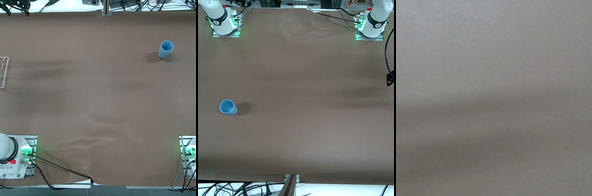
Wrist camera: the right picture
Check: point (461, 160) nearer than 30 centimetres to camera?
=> No
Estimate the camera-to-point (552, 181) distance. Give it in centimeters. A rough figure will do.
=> Roughly 58 centimetres.
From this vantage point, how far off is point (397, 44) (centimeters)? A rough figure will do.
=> Looks like 50 centimetres.
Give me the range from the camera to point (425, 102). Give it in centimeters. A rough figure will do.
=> 52 centimetres from the camera.
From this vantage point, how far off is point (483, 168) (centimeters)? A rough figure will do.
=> The camera is 56 centimetres from point (483, 168).
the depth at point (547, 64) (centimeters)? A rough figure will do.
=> About 54 centimetres.
